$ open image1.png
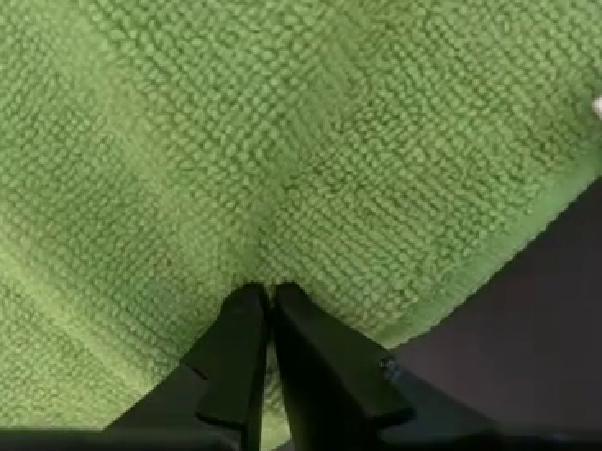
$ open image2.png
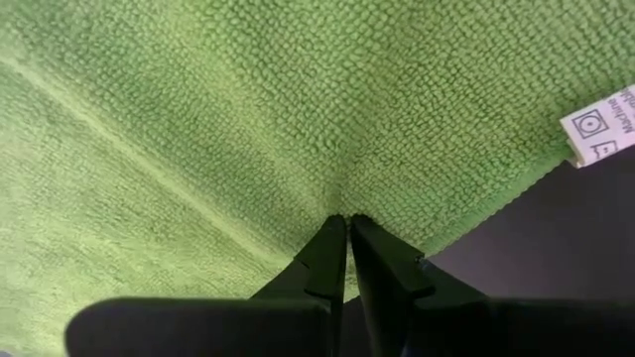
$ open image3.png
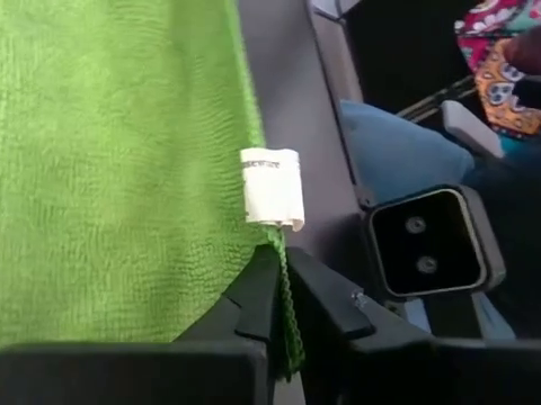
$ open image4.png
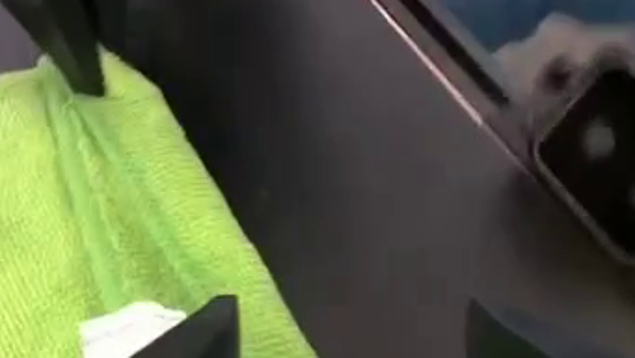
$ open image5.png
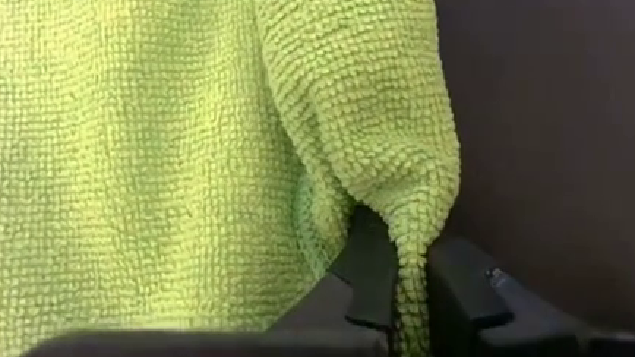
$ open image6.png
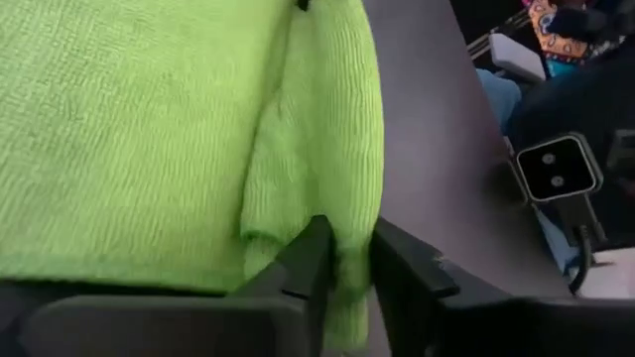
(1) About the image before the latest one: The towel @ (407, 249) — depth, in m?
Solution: ~0.083 m
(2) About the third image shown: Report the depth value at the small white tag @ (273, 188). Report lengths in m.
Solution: ~0.097 m
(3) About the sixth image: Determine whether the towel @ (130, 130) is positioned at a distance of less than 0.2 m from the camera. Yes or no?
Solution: yes
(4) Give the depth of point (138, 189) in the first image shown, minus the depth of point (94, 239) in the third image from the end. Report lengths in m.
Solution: -0.059 m
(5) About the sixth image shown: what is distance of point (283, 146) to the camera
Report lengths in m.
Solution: ~0.114 m
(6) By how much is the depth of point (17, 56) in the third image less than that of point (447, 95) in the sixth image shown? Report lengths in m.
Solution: 0.145 m
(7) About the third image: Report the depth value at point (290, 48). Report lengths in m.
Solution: ~0.179 m
